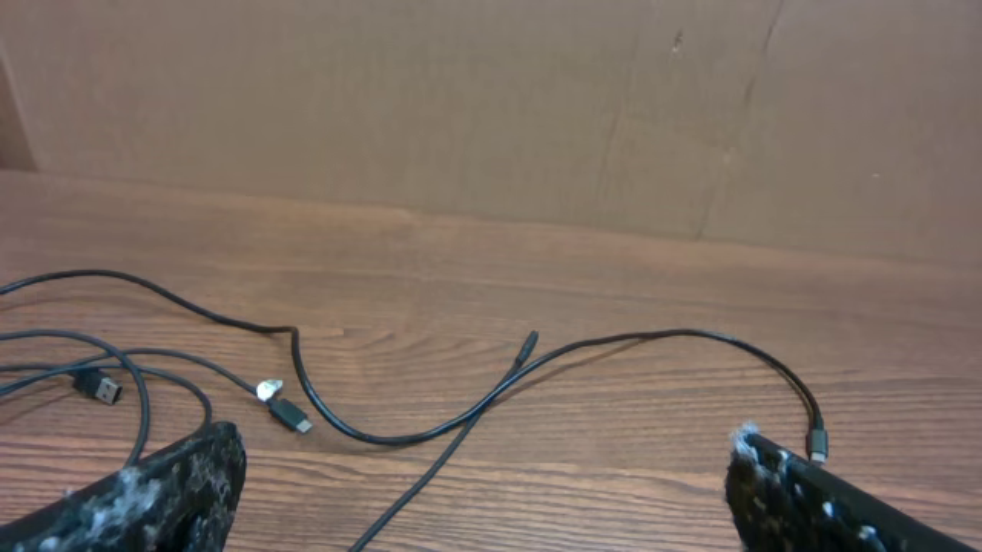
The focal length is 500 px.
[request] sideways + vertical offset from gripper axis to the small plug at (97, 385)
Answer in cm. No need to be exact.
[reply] Aligning the claw with the small plug at (97, 385) in gripper coordinates takes 24 centimetres left and 12 centimetres down.
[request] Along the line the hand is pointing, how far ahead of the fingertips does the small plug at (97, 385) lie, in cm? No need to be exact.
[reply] The forward offset of the small plug at (97, 385) from the gripper's fingertips along the approach axis is 17 centimetres.
